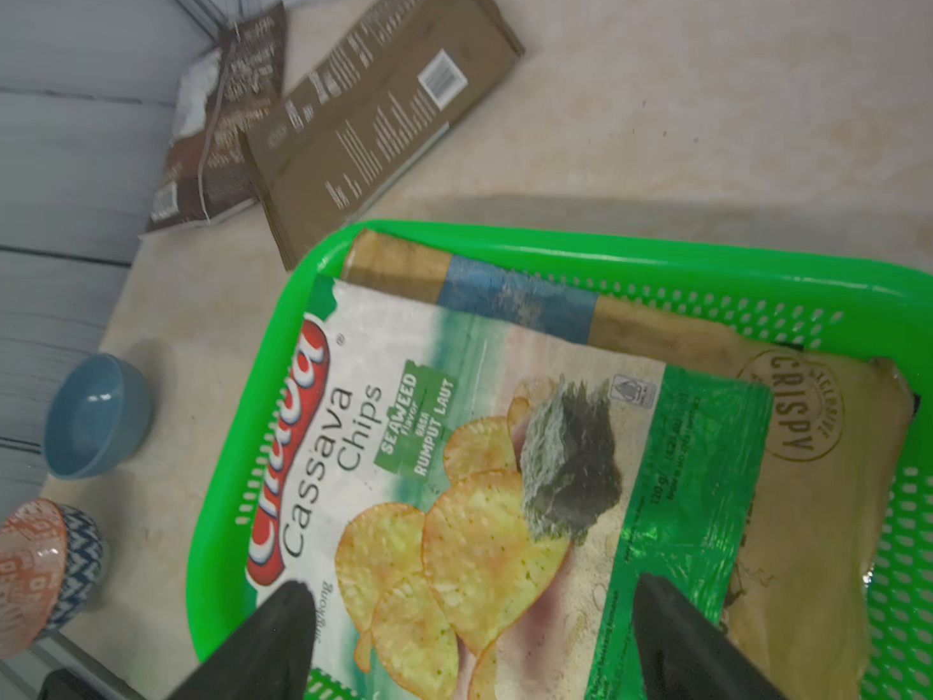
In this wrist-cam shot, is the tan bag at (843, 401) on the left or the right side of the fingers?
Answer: right
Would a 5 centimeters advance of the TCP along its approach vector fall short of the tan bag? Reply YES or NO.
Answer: YES
